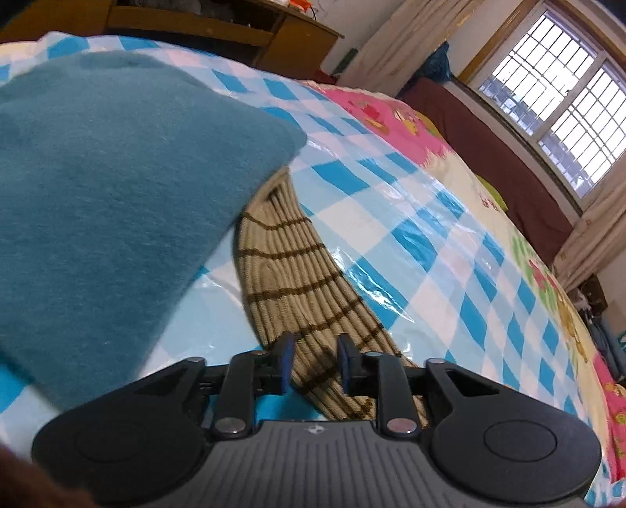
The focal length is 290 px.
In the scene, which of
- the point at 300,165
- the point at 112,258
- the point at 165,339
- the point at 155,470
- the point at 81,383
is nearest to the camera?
the point at 155,470

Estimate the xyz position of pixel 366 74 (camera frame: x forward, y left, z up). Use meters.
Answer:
(1.758, -0.371, 1.436)

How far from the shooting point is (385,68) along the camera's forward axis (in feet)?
5.526

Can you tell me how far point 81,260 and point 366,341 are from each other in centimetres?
16.9

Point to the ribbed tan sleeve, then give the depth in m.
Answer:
(290, 273), 0.194 m

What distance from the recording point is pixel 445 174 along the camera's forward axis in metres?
0.636

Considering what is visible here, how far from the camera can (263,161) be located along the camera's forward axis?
0.666 ft

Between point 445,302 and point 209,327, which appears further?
point 445,302

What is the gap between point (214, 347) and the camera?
5.80 inches

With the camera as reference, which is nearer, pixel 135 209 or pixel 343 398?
pixel 135 209

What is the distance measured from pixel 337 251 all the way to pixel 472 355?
167mm

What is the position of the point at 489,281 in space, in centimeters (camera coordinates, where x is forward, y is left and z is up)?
(37.3, -25.4, -1.5)

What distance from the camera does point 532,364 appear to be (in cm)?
34.7

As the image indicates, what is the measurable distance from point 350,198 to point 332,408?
20.8cm

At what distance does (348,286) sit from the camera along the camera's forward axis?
20.9 cm

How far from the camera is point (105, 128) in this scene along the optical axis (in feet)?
0.357

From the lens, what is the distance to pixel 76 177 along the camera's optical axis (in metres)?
0.089

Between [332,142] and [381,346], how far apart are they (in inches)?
11.29
